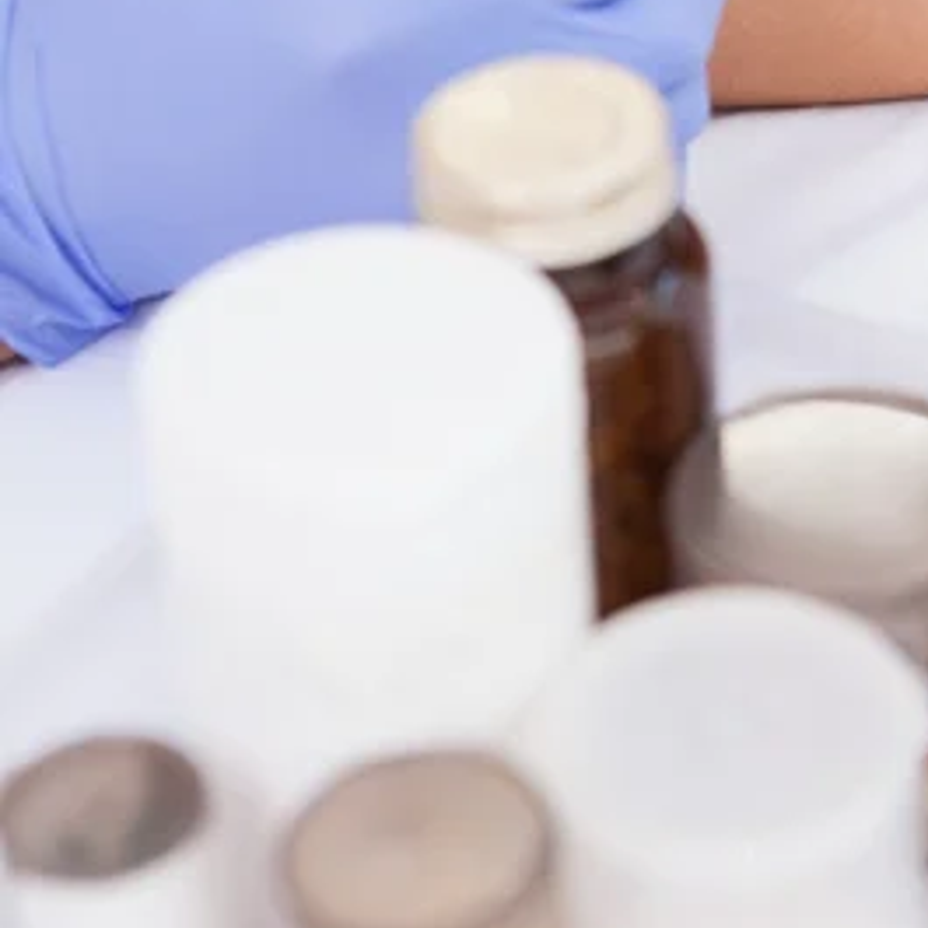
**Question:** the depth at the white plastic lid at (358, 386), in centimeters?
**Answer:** 55.9 cm

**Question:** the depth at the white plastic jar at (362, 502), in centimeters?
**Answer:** 54.4 cm

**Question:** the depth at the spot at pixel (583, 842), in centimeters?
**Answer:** 55.5 cm

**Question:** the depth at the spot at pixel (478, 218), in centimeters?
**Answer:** 59.6 cm

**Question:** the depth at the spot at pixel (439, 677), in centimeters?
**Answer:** 56.5 cm

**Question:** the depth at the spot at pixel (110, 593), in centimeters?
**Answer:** 71.3 cm

